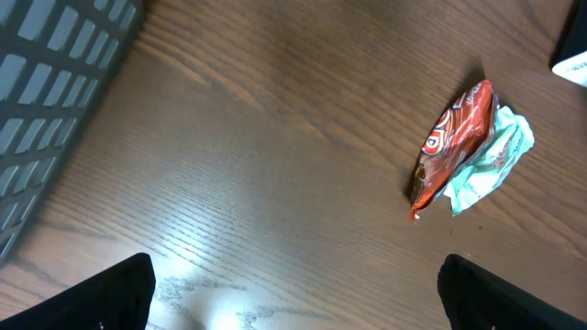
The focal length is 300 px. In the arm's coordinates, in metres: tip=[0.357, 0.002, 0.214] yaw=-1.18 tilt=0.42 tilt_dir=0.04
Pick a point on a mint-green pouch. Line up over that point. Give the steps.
Mint-green pouch: pixel (480, 175)
Spot straight below the gripper: (262, 183)
Error right in the picture ≈ 0.218 m
Error up in the picture ≈ 0.012 m
Picture right, in the arm's axes = (cos(yaw), sin(yaw)) = (cos(-1.18), sin(-1.18)) = (0.381, -0.925)
Picture up, in the arm's axes = (-sin(yaw), cos(yaw)) = (0.925, 0.381)
Move = error right × picture right + error up × picture up = 0.218 × (0.381, -0.925) + 0.012 × (0.925, 0.381) = (0.094, -0.197) m
Target = tip + move = (0.357, 0.002) + (0.094, -0.197) = (0.451, -0.195) m
Length of the move = √(0.094² + (-0.197)²) = 0.218 m
Already lined up (within 0.02 m)? 0.218 ≥ 0.02, so no
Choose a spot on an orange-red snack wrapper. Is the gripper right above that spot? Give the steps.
Orange-red snack wrapper: pixel (461, 136)
Spot straight below the gripper: (262, 183)
Error right in the picture ≈ 0.206 m
Error up in the picture ≈ 0.052 m
Picture right, in the arm's axes = (cos(yaw), sin(yaw)) = (cos(-1.18), sin(-1.18)) = (0.381, -0.925)
Picture up, in the arm's axes = (-sin(yaw), cos(yaw)) = (0.925, 0.381)
Move = error right × picture right + error up × picture up = 0.206 × (0.381, -0.925) + 0.052 × (0.925, 0.381) = (0.127, -0.171) m
Target = tip + move = (0.357, 0.002) + (0.127, -0.171) = (0.484, -0.169) m
Length of the move = √(0.127² + (-0.171)²) = 0.213 m
Lined up (within 0.02 m)? 0.213 ≥ 0.02, so no
